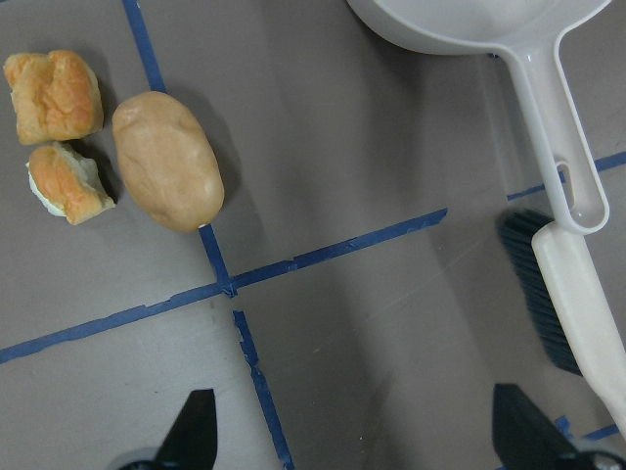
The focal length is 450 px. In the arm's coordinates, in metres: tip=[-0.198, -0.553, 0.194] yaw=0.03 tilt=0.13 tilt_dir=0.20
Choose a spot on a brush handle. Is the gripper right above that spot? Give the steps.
Brush handle: pixel (561, 252)
Where the gripper would land: (300, 288)
Offset right in the picture ≈ 0.181 m
Offset up in the picture ≈ 0.030 m
Picture right, in the arm's axes = (cos(yaw), sin(yaw)) = (cos(0.03), sin(0.03)) = (1.000, 0.030)
Picture up, in the arm's axes = (-sin(yaw), cos(yaw)) = (-0.030, 1.000)
Move = offset right · picture right + offset up · picture up = 0.181 · (1.000, 0.030) + 0.030 · (-0.030, 1.000) = (0.180, 0.035) m
Goal = tip + move = (-0.198, -0.553) + (0.180, 0.035) = (-0.018, -0.518) m
Length of the move = √(0.180² + 0.035²) = 0.183 m
Lined up (within 0.02 m)? 0.183 ≥ 0.02, so no
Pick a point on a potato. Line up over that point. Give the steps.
Potato: pixel (166, 157)
Where the gripper would land: (300, 288)
Offset right in the picture ≈ -0.084 m
Offset up in the picture ≈ 0.098 m
Picture right, in the arm's axes = (cos(yaw), sin(yaw)) = (cos(0.03), sin(0.03)) = (1.000, 0.030)
Picture up, in the arm's axes = (-sin(yaw), cos(yaw)) = (-0.030, 1.000)
Move = offset right · picture right + offset up · picture up = -0.084 · (1.000, 0.030) + 0.098 · (-0.030, 1.000) = (-0.087, 0.095) m
Goal = tip + move = (-0.198, -0.553) + (-0.087, 0.095) = (-0.285, -0.458) m
Length of the move = √((-0.087)² + 0.095²) = 0.129 m
Lined up to begin with (within 0.02 m)? 0.129 ≥ 0.02, so no
